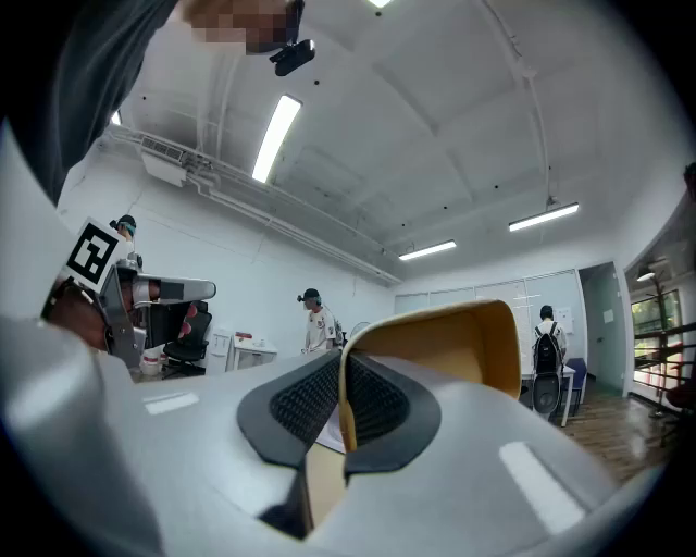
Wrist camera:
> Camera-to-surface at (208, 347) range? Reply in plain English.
The depth is 2.06 m.
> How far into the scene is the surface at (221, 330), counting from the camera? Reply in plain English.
Roughly 2.31 m from the viewpoint.
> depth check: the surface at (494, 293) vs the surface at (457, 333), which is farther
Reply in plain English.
the surface at (494, 293)
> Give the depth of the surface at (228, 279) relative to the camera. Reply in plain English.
I'd say 2.69 m.
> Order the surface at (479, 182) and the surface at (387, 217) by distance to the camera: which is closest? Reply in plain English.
The surface at (479, 182) is closer to the camera.
